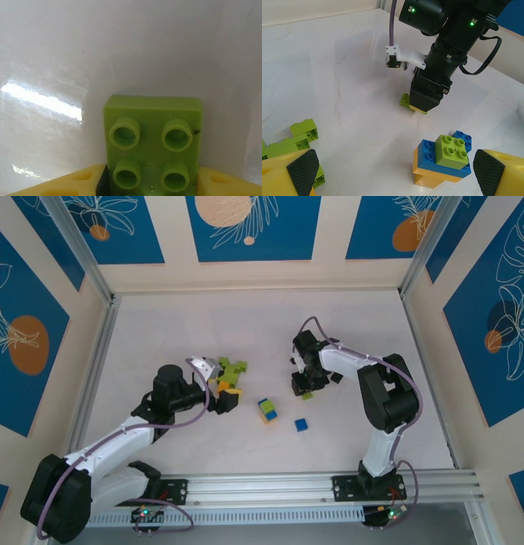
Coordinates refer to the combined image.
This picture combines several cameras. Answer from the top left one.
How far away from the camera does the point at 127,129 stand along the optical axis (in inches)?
3.06

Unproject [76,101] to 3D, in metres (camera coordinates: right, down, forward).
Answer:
(-0.020, 0.001, 0.087)

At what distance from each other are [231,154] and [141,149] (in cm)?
3.4

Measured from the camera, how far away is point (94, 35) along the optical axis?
77 millimetres

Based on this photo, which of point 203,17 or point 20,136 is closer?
point 203,17

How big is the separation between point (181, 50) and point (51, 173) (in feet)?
0.245

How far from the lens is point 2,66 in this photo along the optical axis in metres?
0.087

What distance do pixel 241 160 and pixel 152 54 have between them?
0.169ft

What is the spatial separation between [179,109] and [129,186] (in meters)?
0.032

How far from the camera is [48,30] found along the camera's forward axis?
3.10 inches

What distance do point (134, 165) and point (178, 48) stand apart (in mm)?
41

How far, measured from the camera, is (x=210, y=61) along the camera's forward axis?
73mm

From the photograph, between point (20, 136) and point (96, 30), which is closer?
point (96, 30)

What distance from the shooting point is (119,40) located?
0.076 m

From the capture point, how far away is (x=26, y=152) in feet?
0.330

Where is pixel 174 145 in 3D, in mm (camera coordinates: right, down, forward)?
(14, 15, 74)

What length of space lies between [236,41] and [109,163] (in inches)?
2.29

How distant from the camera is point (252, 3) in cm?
6.5

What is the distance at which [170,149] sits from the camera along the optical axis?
0.073 metres

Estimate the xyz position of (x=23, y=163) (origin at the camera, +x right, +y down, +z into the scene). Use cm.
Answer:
(-4.5, 2.7, 10.3)
